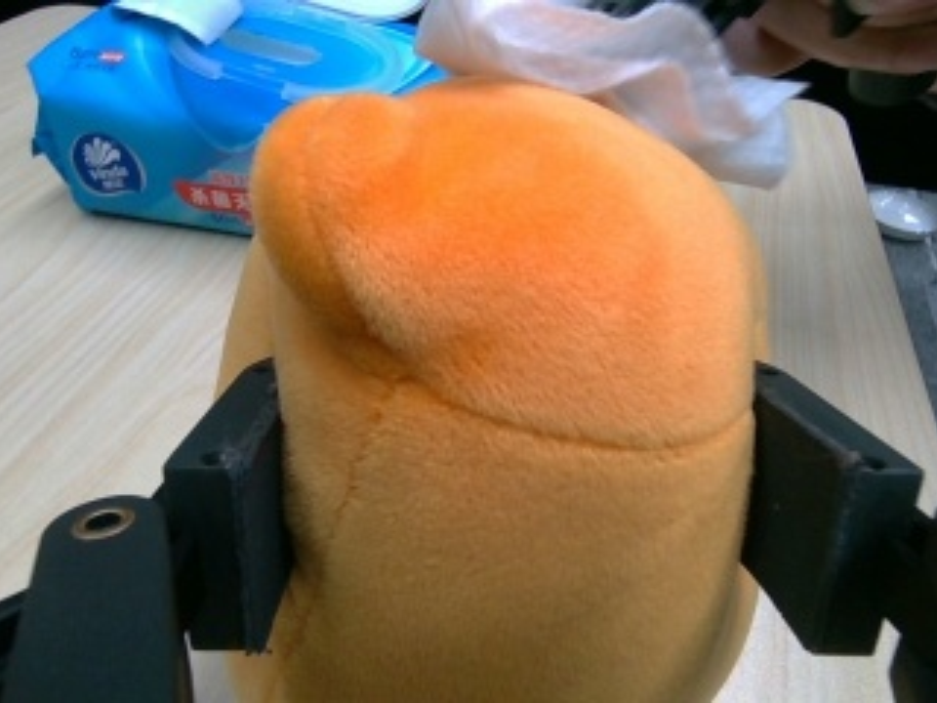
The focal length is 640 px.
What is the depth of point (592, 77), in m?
0.083
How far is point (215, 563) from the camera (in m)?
0.067
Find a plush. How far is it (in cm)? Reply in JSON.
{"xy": [499, 300], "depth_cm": 5.9}
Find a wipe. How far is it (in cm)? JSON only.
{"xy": [642, 62], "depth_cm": 8.6}
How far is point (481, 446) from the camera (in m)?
0.061
